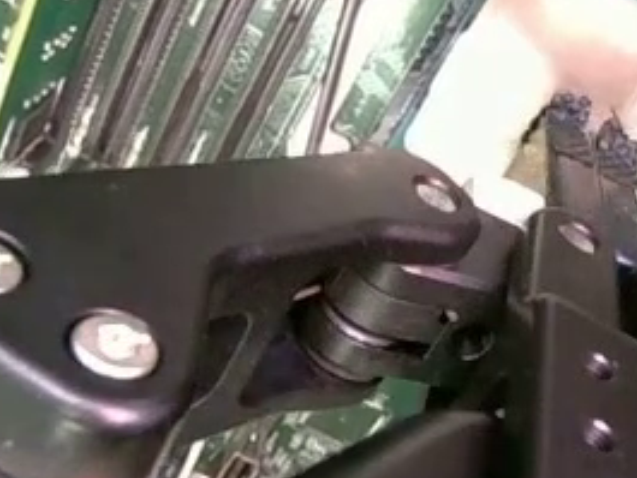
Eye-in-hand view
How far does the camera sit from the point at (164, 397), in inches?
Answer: 2.8in
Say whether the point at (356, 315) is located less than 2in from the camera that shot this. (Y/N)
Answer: N
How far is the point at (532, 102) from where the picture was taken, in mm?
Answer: 159mm
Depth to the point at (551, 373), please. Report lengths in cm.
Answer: 8.4cm
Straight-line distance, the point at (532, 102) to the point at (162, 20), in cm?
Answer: 6.4cm
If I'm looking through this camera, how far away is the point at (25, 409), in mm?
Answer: 69mm
